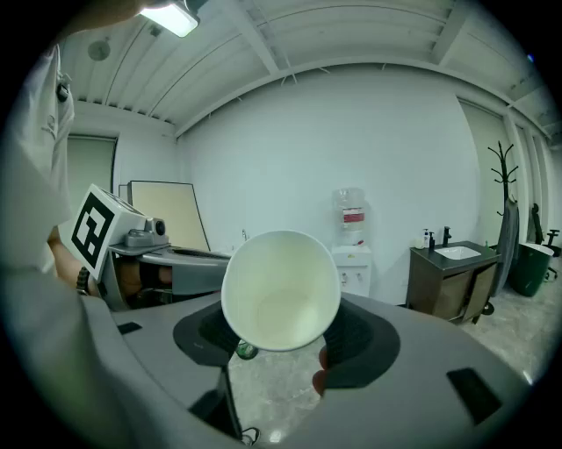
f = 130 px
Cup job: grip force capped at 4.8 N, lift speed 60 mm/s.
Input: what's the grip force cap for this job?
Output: The grip force is capped at 4.8 N.
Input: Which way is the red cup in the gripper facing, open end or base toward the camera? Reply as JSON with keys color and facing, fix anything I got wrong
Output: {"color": "white", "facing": "open end"}
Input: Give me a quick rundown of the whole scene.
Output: A gripper holds a pale paper cup, open end toward the camera, in a white-walled room. Behind it are a water cooler with a big bottle, a dark cabinet with a sink, and a black coat rack on the right. On the left, a person's arm is next to another gripper-like device carrying a cube with a black and white marker.
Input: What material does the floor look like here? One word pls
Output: Concrete
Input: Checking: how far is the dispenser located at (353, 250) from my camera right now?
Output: ~911 mm
